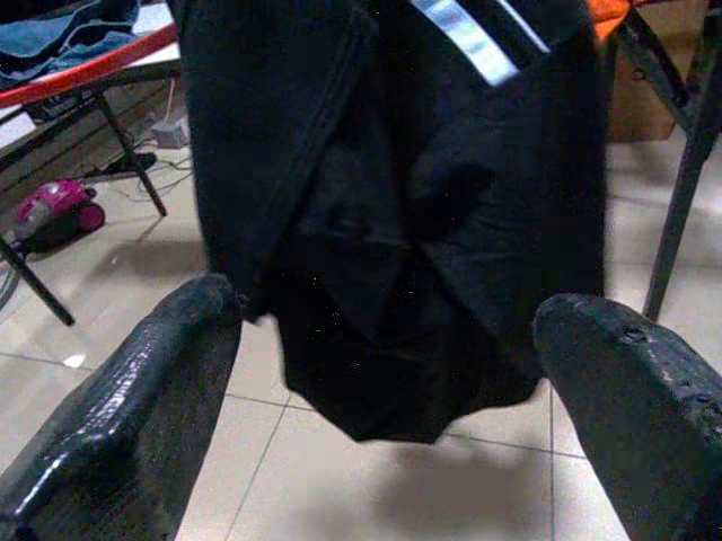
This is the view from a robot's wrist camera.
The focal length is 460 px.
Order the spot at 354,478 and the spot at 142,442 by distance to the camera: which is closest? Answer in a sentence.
When the spot at 354,478 and the spot at 142,442 are compared by distance to the camera, the closer is the spot at 142,442.
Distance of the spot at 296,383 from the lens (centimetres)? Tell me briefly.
The spot at 296,383 appears at a camera distance of 45.1cm.
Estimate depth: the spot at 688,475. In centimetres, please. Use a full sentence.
The distance between the camera and the spot at 688,475 comes out to 6.1cm.
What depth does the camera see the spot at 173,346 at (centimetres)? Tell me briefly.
Measured from the camera, the spot at 173,346 is 7.0cm away.
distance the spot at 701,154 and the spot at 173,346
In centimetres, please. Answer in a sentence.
The direct distance between the spot at 701,154 and the spot at 173,346 works out to 85.5cm.
